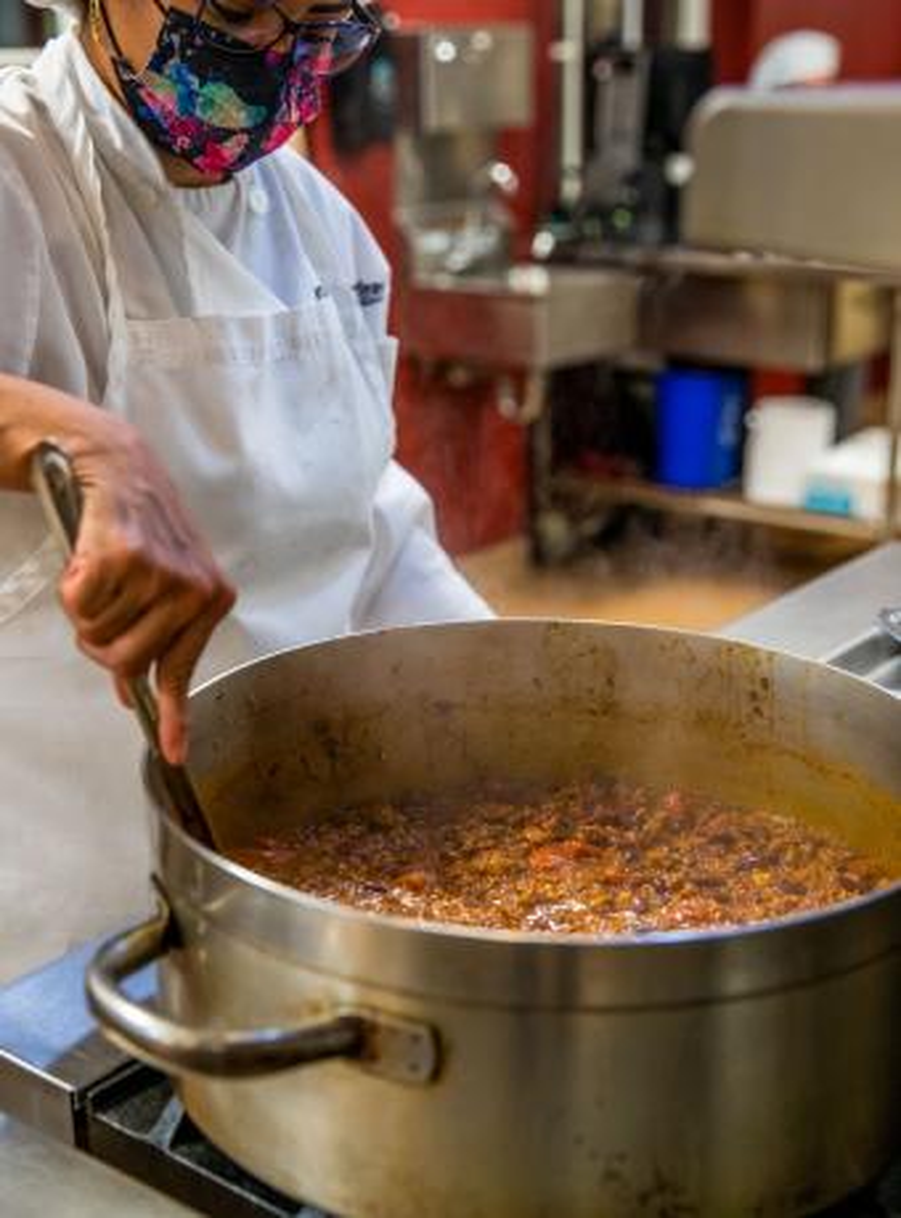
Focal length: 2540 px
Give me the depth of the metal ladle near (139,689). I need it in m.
1.27

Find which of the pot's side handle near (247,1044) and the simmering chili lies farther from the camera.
simmering chili

